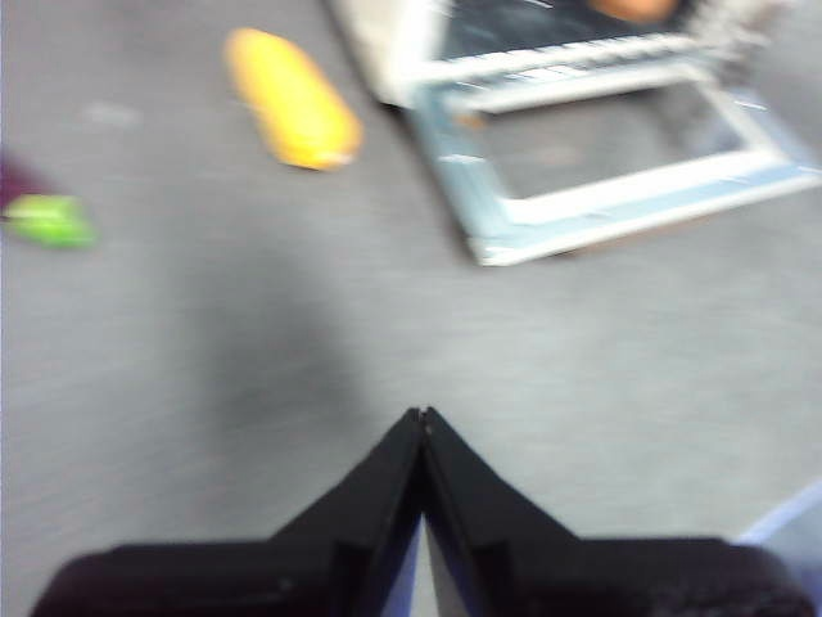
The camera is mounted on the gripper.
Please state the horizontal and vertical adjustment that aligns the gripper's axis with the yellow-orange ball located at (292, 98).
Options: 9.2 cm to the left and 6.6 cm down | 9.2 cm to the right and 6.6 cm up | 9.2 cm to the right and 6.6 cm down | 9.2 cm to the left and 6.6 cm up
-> 9.2 cm to the left and 6.6 cm up
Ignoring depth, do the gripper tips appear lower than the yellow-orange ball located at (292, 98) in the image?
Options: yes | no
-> yes
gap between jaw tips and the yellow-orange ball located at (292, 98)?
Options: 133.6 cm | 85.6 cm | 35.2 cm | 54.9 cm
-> 35.2 cm
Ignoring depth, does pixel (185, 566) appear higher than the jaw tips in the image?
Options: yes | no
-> no
